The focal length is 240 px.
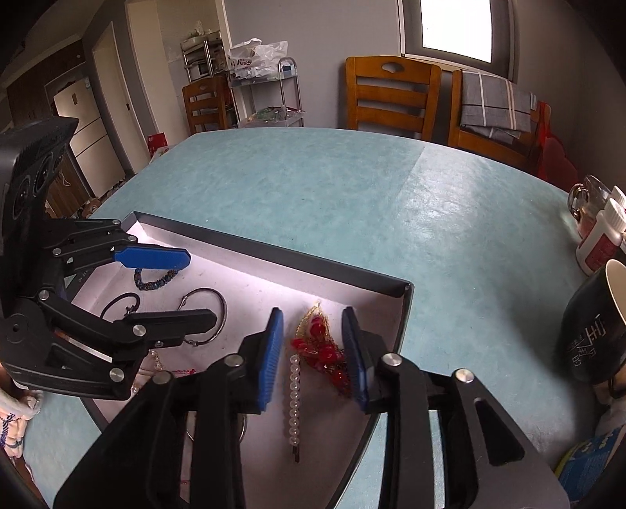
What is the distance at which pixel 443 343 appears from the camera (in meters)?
0.139

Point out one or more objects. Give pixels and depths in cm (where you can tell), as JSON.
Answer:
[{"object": "red beaded ornament", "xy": [322, 352], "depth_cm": 13.8}, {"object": "pearl bar clip", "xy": [294, 396], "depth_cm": 12.6}, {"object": "black mug", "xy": [594, 333]}, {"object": "blue beaded bracelet", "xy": [156, 282]}, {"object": "black hair tie", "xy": [121, 303]}, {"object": "dark metal bangle", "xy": [219, 309]}]

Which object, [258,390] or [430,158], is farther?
[430,158]

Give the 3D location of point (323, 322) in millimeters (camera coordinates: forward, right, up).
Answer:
(155, 9, -43)

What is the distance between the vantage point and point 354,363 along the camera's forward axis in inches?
3.29

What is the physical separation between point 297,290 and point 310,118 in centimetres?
124.0

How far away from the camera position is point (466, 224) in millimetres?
211

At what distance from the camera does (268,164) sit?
0.335 m

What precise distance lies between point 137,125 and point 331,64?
2219mm

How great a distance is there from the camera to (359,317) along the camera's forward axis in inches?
6.25

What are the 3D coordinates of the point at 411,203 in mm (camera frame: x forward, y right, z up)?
(240, 110, 58)

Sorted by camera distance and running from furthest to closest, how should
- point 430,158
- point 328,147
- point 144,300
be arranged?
point 328,147 → point 430,158 → point 144,300

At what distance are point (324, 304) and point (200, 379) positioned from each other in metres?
0.114

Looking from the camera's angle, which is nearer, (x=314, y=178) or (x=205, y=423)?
(x=205, y=423)

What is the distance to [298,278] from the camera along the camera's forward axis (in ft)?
0.553

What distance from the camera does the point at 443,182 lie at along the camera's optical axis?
0.266 meters

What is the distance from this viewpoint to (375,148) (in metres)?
0.339

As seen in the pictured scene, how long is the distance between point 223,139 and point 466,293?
51.0cm
